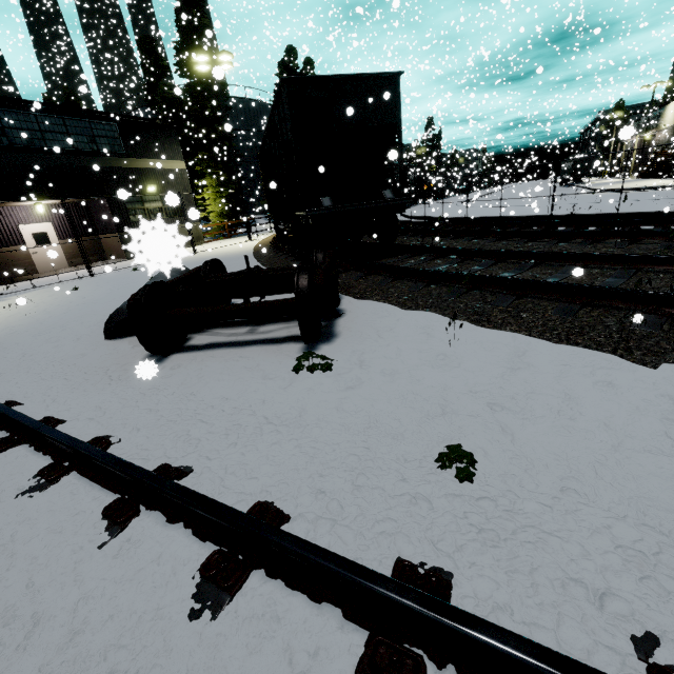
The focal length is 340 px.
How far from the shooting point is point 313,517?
1.81 metres

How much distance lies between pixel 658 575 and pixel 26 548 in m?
3.09

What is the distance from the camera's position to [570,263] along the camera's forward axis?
5906mm

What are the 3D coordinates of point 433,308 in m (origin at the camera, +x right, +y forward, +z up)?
(1.46, 5.11, 0.44)

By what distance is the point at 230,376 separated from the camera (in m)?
3.82

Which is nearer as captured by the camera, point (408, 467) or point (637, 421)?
point (408, 467)

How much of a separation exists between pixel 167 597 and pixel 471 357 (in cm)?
313

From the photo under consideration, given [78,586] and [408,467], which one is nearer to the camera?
[78,586]

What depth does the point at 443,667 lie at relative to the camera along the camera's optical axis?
117 centimetres

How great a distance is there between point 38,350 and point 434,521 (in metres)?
6.71

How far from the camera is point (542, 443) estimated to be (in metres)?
2.29

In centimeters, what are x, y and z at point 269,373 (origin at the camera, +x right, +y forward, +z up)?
(-76, 377, -41)

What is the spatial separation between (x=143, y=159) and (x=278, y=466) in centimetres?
2455

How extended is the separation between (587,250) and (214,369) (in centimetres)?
813

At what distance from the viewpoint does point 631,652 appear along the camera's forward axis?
116 cm

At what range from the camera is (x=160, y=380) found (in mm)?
3908

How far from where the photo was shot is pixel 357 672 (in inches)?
46.7

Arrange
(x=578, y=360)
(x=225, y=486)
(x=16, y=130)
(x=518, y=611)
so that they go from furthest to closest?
(x=16, y=130) > (x=578, y=360) > (x=225, y=486) > (x=518, y=611)

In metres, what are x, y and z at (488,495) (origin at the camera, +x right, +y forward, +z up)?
(0.86, 1.91, -0.90)

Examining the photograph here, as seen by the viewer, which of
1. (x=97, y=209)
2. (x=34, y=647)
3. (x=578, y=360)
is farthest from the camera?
(x=97, y=209)

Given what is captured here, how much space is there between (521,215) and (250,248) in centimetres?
1344

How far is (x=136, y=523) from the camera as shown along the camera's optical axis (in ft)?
6.26

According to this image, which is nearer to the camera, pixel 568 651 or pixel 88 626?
pixel 568 651
